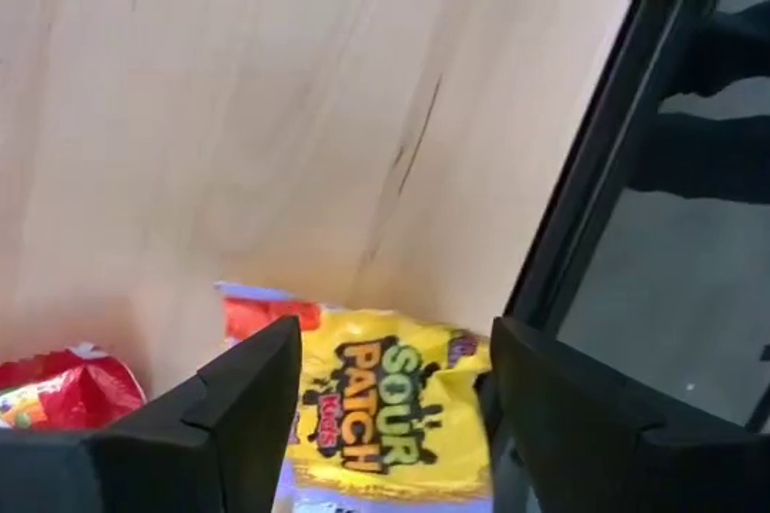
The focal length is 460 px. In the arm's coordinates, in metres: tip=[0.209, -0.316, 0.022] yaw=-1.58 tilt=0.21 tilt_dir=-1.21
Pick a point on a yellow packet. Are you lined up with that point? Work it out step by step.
Yellow packet: pixel (385, 406)
Spot straight below the gripper: (367, 288)
Gap right in the image ~ 0.002 m
Gap up in the image ~ -0.032 m
Image right, in the arm's axes = (cos(yaw), sin(yaw)) = (cos(-1.58), sin(-1.58)) = (-0.009, -1.000)
Image up, in the arm's axes = (-sin(yaw), cos(yaw)) = (1.000, -0.009)
Move = gap right * image right + gap up * image up = 0.002 * (-0.009, -1.000) + (-0.032) * (1.000, -0.009) = (-0.032, -0.002) m
Target = tip + move = (0.209, -0.316) + (-0.032, -0.002) = (0.177, -0.318) m
Distance to move = sqrt((-0.032)**2 + (-0.002)**2) = 0.032 m
Lined up (within 0.02 m)? 0.032 >= 0.02, so no
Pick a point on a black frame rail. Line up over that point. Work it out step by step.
Black frame rail: pixel (571, 257)
Spot straight below the gripper: (367, 288)
Gap right in the image ~ 0.070 m
Gap up in the image ~ 0.007 m
Image right, in the arm's axes = (cos(yaw), sin(yaw)) = (cos(-1.58), sin(-1.58)) = (-0.009, -1.000)
Image up, in the arm's axes = (-sin(yaw), cos(yaw)) = (1.000, -0.009)
Move = gap right * image right + gap up * image up = 0.070 * (-0.009, -1.000) + 0.007 * (1.000, -0.009) = (0.006, -0.070) m
Target = tip + move = (0.209, -0.316) + (0.006, -0.070) = (0.215, -0.386) m
Distance to move = sqrt(0.006**2 + (-0.070)**2) = 0.070 m
Lined up to begin with (within 0.02 m)? 0.070 >= 0.02, so no
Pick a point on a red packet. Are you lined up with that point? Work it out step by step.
Red packet: pixel (30, 396)
Spot straight below the gripper: (367, 288)
Gap right in the image ~ -0.094 m
Gap up in the image ~ -0.020 m
Image right, in the arm's axes = (cos(yaw), sin(yaw)) = (cos(-1.58), sin(-1.58)) = (-0.009, -1.000)
Image up, in the arm's axes = (-sin(yaw), cos(yaw)) = (1.000, -0.009)
Move = gap right * image right + gap up * image up = -0.094 * (-0.009, -1.000) + (-0.020) * (1.000, -0.009) = (-0.019, 0.094) m
Target = tip + move = (0.209, -0.316) + (-0.019, 0.094) = (0.190, -0.222) m
Distance to move = sqrt((-0.019)**2 + 0.094**2) = 0.096 m
Lined up (within 0.02 m)? 0.096 >= 0.02, so no
